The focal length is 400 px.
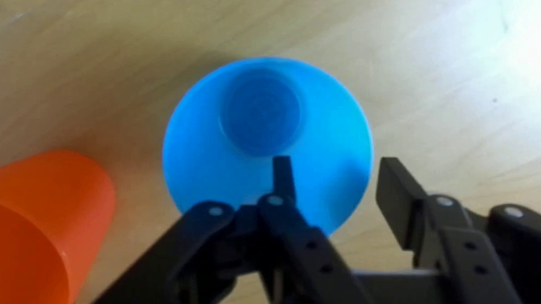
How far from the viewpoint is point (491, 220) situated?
12.1 centimetres

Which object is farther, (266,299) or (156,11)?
(266,299)

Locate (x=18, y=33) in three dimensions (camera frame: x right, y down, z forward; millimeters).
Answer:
(-133, -62, 204)

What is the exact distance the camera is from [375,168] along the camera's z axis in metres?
0.238

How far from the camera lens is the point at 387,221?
0.519ft

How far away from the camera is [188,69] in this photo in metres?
0.214

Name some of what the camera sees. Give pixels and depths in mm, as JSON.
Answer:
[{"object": "orange cup", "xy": [83, 187], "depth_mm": 196}]

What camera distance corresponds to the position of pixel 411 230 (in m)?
0.136

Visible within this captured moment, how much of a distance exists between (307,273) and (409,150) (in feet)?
0.551

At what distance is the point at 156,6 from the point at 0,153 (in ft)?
0.412

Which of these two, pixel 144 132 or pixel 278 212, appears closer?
pixel 278 212

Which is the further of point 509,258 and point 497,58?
point 497,58

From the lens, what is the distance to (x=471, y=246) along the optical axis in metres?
0.097

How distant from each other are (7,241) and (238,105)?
13.9 cm

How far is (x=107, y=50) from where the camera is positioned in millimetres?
209

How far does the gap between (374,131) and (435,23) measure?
0.066 m

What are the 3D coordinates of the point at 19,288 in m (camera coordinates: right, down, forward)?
(-0.121, 0.065, 0.190)

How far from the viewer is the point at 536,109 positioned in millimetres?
229
